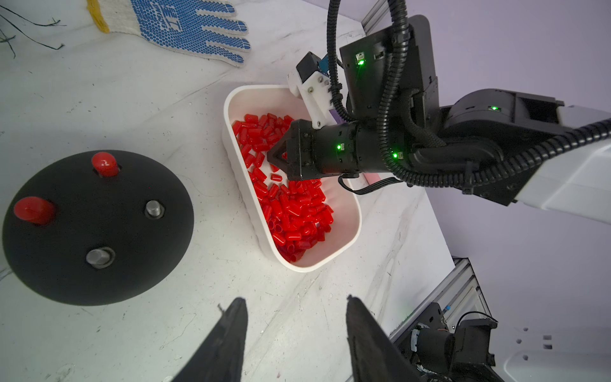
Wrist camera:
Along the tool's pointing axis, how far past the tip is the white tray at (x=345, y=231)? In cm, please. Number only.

21.3

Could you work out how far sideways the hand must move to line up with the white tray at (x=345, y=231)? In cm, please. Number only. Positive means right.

7.1

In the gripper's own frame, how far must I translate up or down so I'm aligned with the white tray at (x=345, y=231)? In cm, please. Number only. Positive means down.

12.3

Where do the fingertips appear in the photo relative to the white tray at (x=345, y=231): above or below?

below

